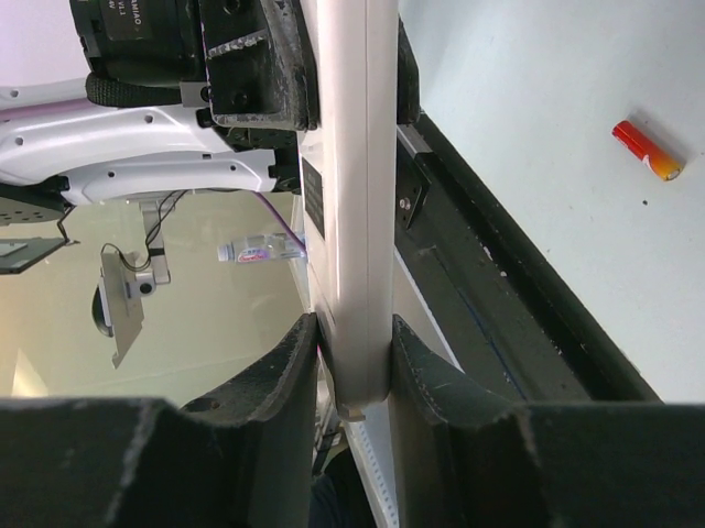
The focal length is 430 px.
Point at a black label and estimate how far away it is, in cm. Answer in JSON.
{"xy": [126, 19], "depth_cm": 20.0}
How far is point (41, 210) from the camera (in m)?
0.364
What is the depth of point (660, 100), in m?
0.232
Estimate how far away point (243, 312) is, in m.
1.612
